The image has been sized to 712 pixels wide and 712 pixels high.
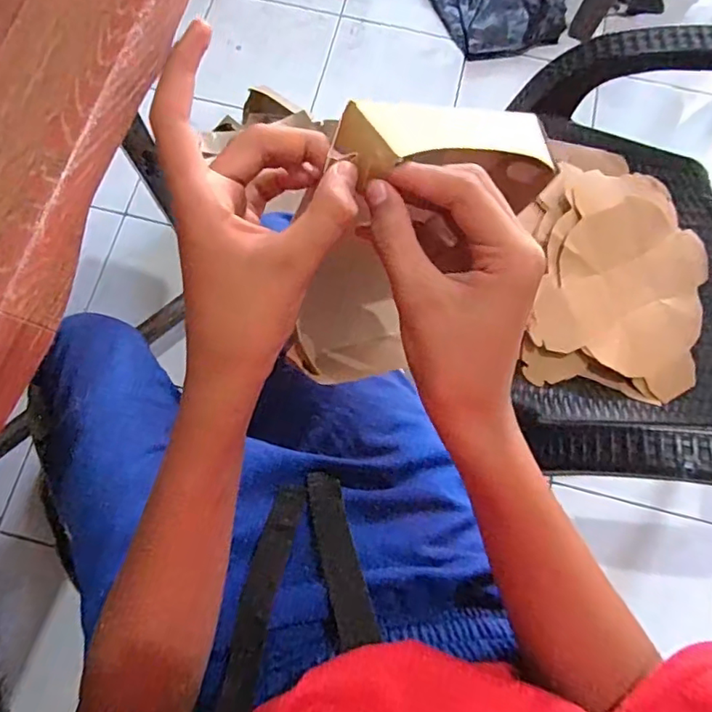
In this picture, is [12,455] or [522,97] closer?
[522,97]

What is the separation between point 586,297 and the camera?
0.74 metres

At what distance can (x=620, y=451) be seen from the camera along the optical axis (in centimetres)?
61.4

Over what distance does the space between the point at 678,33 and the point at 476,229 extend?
686 mm

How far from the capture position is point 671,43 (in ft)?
2.29

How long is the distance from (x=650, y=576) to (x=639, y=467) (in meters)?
0.56

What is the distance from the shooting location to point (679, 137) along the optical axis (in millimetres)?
1243

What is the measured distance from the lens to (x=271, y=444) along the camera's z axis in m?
0.44

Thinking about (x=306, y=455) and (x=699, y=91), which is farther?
(x=699, y=91)

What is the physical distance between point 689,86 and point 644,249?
0.77 metres

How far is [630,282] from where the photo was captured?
77.2 cm

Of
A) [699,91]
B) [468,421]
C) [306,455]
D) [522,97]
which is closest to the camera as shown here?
[468,421]

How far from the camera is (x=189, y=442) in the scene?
0.28 metres

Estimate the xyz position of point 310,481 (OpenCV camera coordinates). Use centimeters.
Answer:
(-3.5, 9.1, 42.5)

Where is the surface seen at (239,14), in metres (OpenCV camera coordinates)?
(-0.272, -0.793, 1.197)

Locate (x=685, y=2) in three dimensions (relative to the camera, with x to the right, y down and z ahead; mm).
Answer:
(978, -1051, 1576)

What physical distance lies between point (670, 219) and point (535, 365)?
0.33 meters

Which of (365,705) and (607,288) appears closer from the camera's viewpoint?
(365,705)

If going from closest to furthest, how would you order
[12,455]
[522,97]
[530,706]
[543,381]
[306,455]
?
[530,706] < [306,455] < [543,381] < [522,97] < [12,455]

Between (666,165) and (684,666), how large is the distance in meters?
0.81

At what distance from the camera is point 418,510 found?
41.3cm

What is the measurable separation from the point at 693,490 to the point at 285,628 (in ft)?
3.08

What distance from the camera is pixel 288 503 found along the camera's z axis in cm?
42.1
